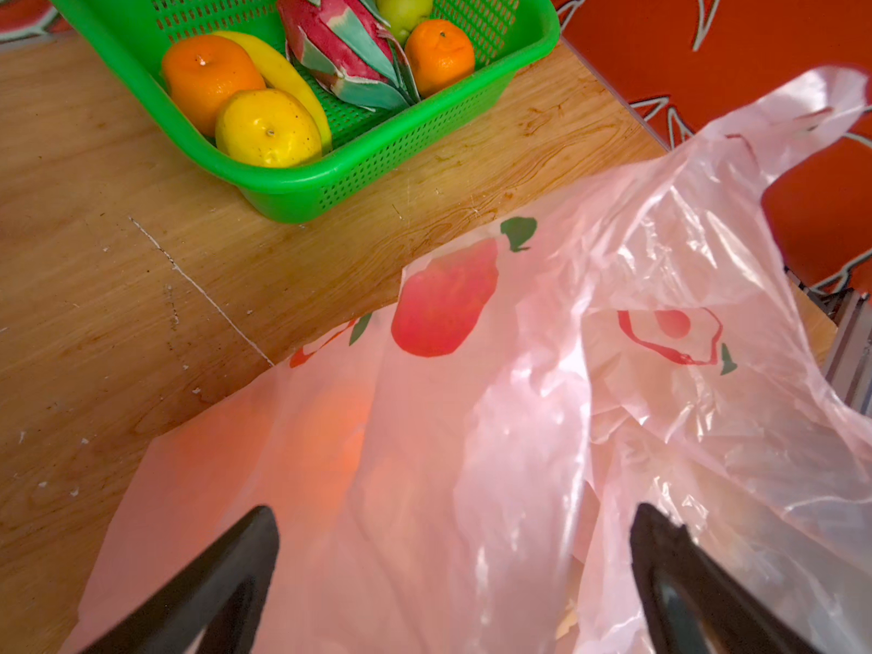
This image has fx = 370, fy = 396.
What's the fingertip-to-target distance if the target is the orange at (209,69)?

~13.9 inches.

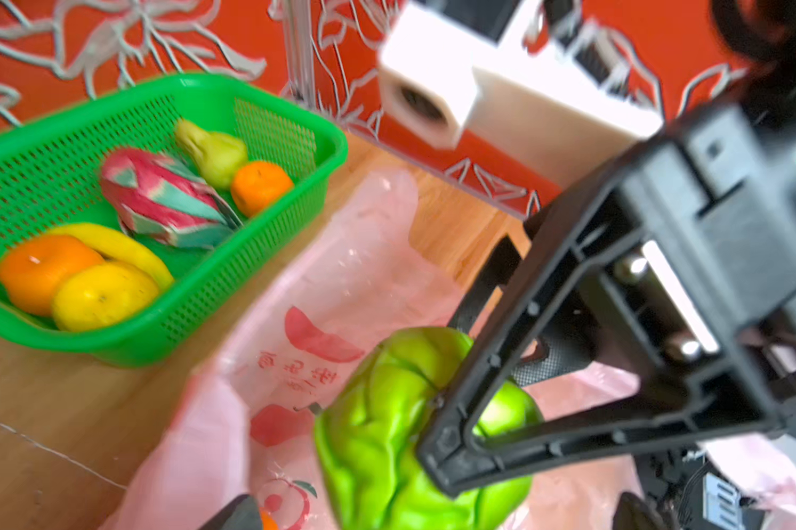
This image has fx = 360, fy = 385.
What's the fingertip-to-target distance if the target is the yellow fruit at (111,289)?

~13.6 inches.

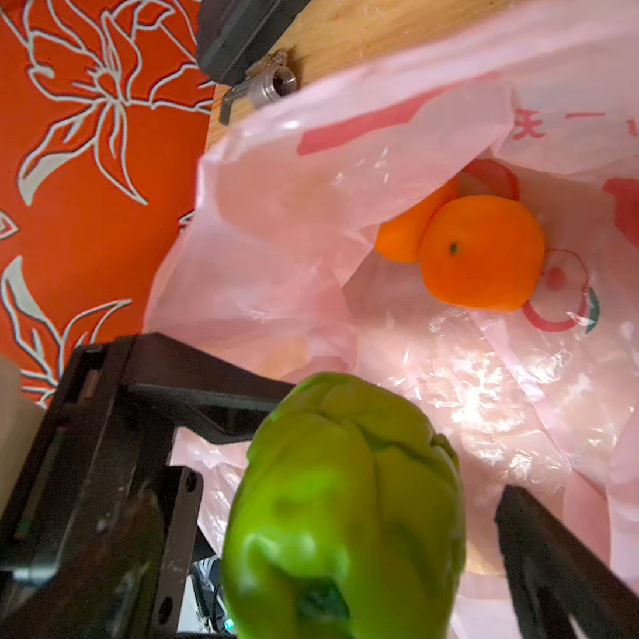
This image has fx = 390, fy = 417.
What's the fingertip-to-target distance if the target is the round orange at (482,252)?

~6.9 inches.

